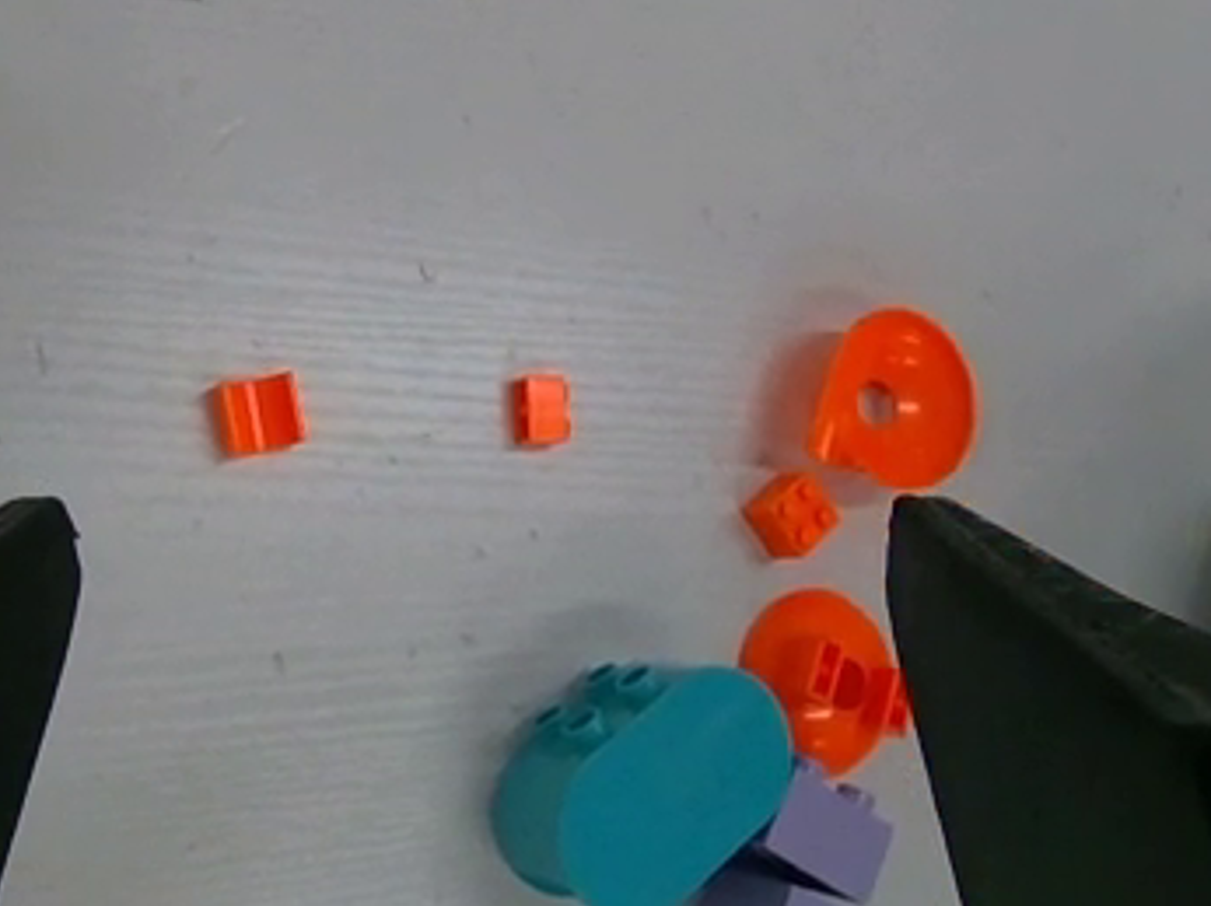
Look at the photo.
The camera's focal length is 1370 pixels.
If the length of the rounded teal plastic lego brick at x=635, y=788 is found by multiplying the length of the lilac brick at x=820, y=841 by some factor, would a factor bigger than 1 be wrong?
no

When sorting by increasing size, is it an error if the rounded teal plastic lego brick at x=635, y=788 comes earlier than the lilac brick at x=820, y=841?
yes

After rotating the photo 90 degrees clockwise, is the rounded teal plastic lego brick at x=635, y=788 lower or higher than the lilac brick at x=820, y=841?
higher

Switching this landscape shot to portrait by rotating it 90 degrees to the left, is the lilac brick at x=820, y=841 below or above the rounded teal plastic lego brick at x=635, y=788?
above

